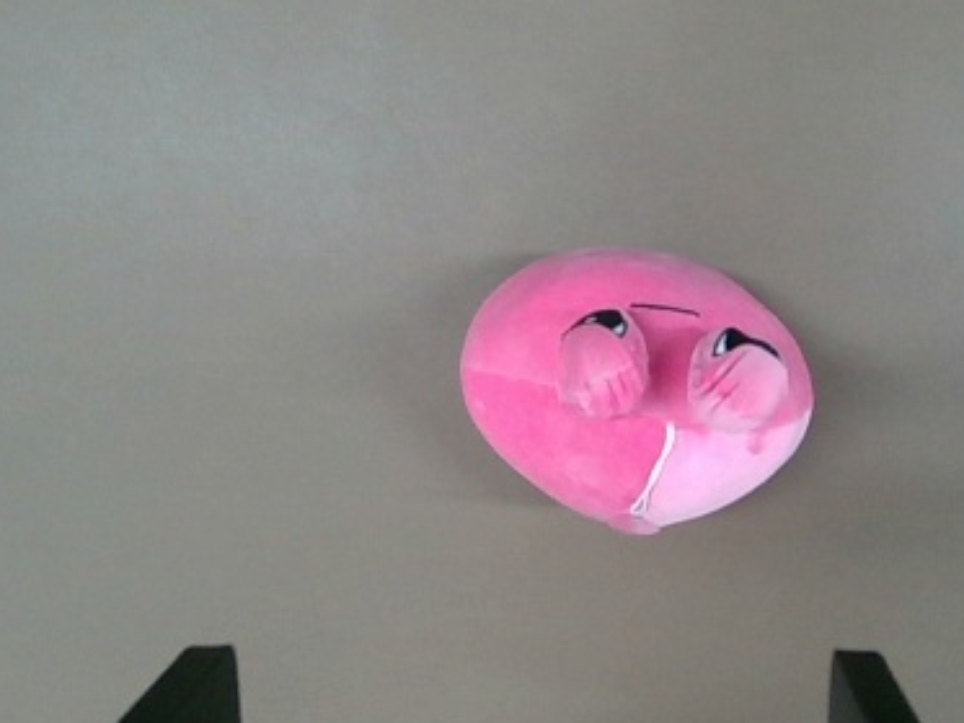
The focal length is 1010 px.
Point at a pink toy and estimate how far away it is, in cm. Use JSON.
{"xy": [631, 378], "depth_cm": 44.0}
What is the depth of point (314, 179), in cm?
61.4
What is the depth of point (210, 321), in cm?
62.1
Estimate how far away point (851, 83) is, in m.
0.613
